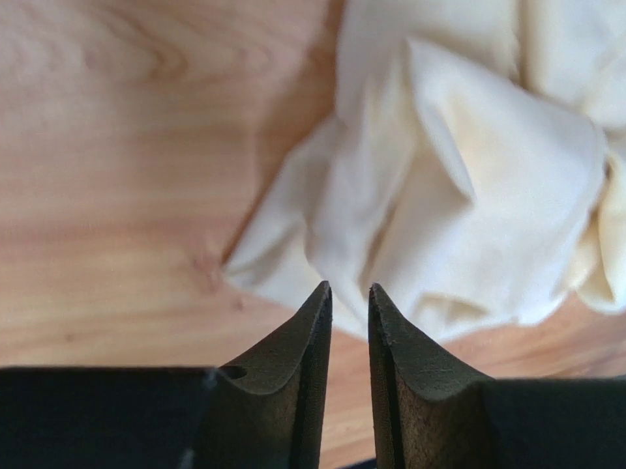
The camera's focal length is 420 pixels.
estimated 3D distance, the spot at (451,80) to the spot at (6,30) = 0.137 m
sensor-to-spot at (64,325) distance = 0.195 m
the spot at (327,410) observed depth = 0.326 m
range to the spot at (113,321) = 0.202 m
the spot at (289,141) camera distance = 0.170 m
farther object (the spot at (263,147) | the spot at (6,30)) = the spot at (263,147)
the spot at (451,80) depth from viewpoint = 0.151 m
